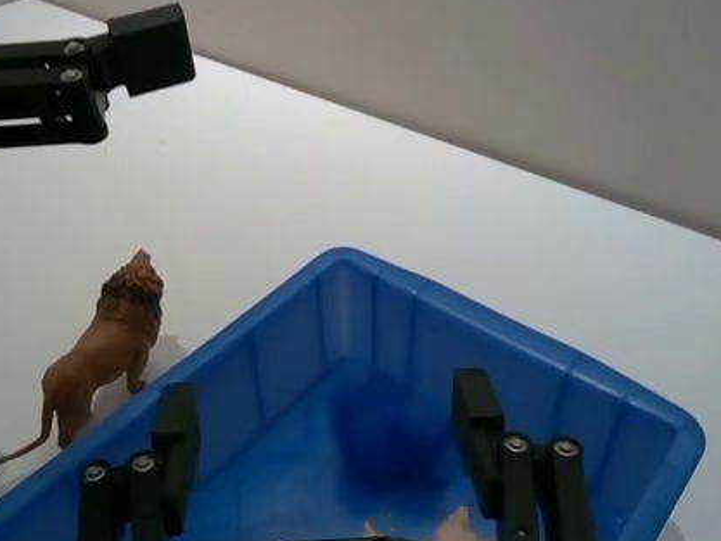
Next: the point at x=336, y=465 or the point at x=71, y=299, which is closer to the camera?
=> the point at x=336, y=465
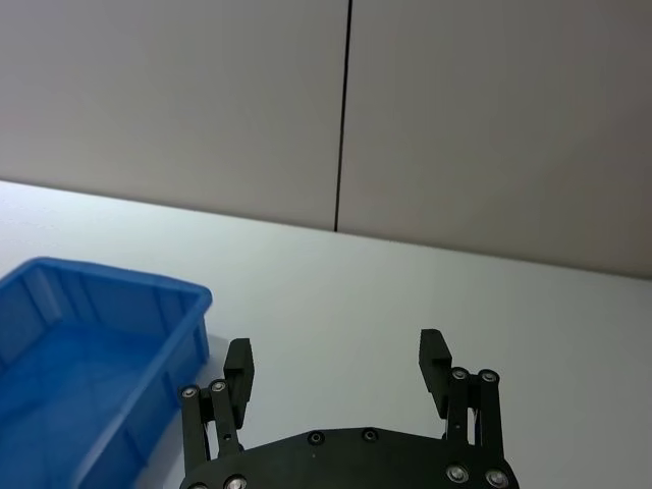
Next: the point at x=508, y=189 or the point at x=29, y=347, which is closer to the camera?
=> the point at x=29, y=347
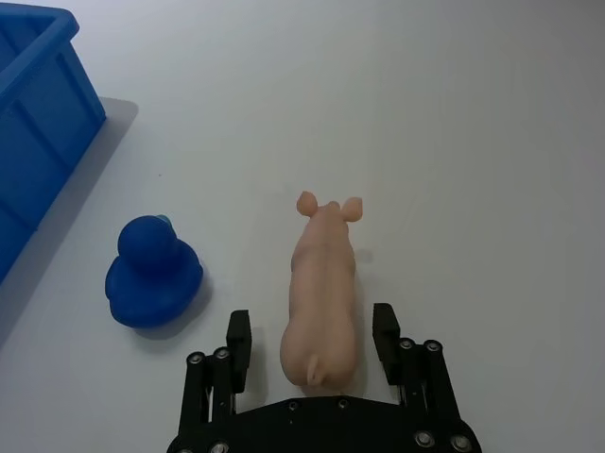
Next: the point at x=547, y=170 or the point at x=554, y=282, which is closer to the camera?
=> the point at x=554, y=282
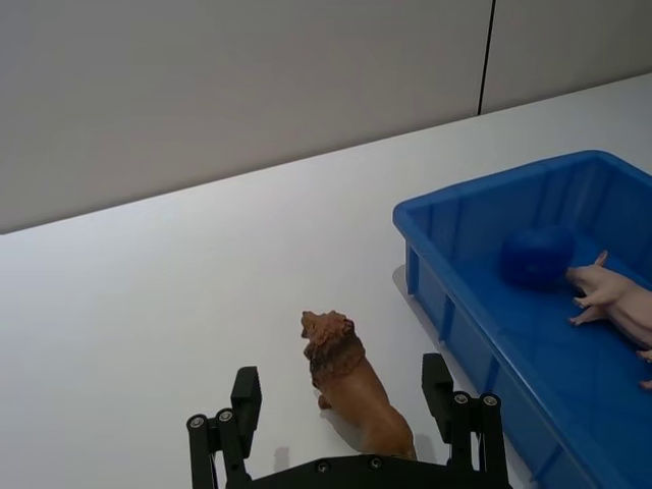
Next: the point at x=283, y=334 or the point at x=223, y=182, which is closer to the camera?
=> the point at x=283, y=334
